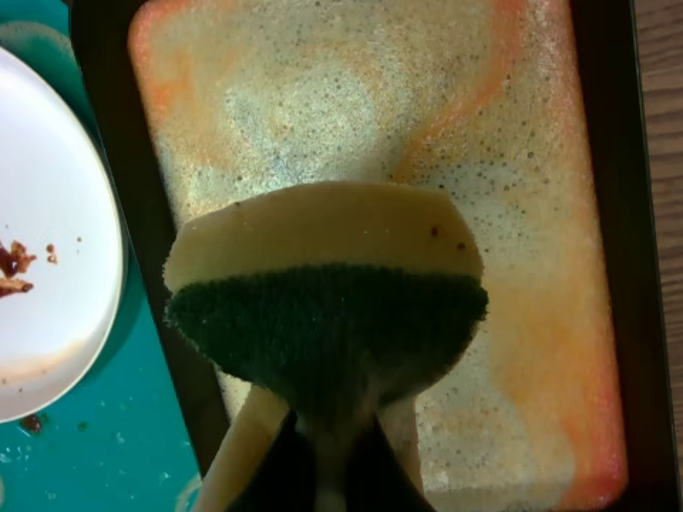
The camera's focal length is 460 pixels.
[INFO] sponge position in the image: [326, 278]
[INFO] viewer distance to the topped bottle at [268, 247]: not in the image
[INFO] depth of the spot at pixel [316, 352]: 7.7 cm
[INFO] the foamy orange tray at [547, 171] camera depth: 19.1 cm
